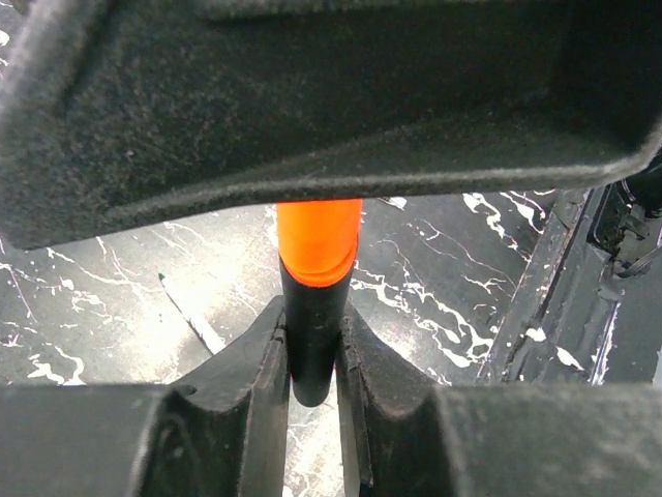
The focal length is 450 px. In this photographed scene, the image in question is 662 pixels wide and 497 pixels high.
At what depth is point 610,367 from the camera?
0.413 m

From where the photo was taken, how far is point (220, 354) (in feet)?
0.316

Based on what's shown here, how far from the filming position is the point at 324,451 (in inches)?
12.74

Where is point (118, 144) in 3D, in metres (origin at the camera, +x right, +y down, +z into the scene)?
(-0.022, -0.011, 0.045)

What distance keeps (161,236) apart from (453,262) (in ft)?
0.838

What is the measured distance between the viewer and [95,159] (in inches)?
1.79

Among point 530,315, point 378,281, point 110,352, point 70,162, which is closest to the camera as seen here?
point 70,162

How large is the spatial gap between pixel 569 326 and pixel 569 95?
0.421 m

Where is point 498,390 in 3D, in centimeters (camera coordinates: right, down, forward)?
(1.3, 1.1, 3.4)

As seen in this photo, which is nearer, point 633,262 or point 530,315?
point 530,315

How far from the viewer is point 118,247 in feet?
1.115

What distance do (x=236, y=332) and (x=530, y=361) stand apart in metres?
0.258

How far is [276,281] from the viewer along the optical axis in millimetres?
363

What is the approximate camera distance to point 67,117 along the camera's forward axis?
41mm

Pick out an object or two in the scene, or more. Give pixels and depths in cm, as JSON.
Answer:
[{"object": "orange cap", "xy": [319, 240], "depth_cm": 8.0}, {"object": "short black marker", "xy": [311, 352], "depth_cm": 11.3}]

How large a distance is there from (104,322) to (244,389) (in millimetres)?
287

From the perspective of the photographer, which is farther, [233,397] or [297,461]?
[297,461]

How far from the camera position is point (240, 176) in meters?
0.055
